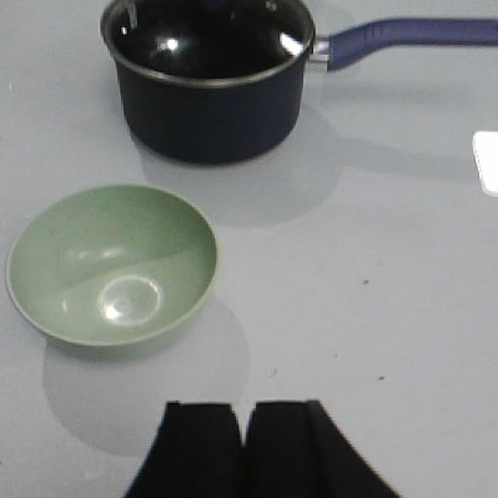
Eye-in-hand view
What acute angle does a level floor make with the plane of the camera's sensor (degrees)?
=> 40 deg
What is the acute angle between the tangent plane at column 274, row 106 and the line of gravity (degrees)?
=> 4 deg
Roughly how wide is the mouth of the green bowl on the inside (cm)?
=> 13.2 centimetres
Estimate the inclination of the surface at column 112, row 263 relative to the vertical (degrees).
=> 88 deg
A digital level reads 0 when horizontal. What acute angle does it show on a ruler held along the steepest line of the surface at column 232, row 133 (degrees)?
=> 87 deg
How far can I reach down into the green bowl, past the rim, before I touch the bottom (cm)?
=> 5.2 centimetres
